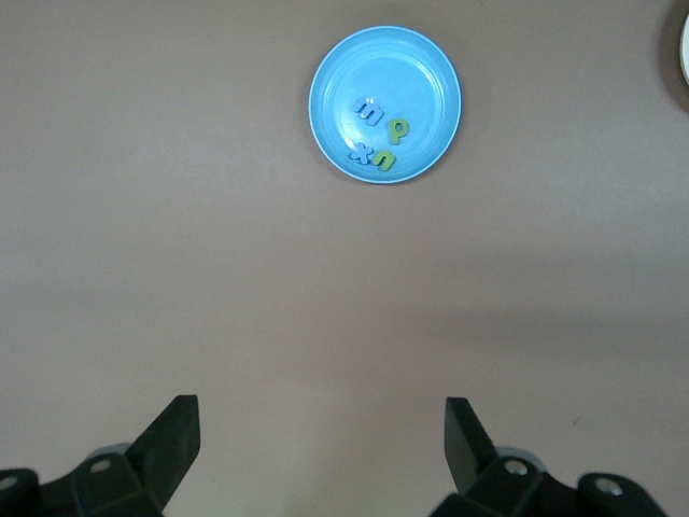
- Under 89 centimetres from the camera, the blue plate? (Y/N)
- Y
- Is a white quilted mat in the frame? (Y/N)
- N
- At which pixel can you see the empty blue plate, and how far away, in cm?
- I'd need a view that shows the empty blue plate, and this one doesn't.
